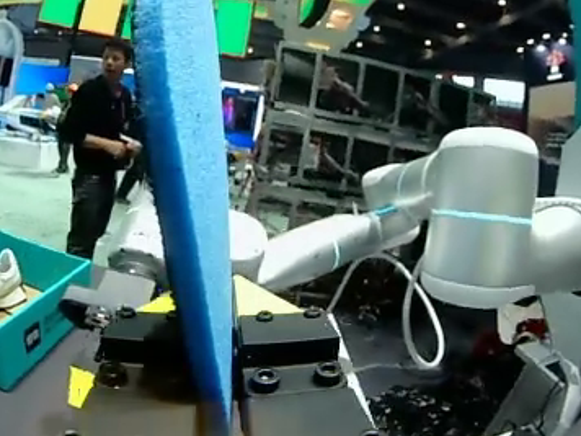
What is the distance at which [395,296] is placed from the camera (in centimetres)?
272.2

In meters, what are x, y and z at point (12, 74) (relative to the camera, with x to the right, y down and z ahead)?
(-4.334, -2.083, 3.761)

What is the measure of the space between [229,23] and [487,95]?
16.630 feet

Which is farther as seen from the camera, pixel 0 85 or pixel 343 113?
pixel 0 85

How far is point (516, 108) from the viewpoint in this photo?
5453 mm

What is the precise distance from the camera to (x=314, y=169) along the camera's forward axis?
91.66 inches

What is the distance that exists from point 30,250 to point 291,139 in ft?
6.023

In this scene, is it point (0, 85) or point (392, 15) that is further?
point (392, 15)

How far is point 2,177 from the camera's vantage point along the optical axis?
3.361m

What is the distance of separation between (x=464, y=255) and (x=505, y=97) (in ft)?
22.712

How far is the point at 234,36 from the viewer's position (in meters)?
5.684

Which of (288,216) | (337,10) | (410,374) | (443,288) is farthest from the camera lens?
(337,10)

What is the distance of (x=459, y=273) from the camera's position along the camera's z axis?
0.309 meters

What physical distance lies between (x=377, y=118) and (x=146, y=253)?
2124mm

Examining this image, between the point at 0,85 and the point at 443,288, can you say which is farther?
the point at 0,85

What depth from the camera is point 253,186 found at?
233.1cm

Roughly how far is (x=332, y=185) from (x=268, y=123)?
0.603 meters

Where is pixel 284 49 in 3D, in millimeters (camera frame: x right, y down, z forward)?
(-15, -1079, 2054)

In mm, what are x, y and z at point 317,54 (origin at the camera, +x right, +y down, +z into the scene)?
(200, -1046, 2071)

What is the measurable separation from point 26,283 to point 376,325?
2236 mm

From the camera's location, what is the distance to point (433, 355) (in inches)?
81.43

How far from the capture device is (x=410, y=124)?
226.6 cm

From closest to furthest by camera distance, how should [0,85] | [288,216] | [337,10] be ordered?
[288,216], [0,85], [337,10]
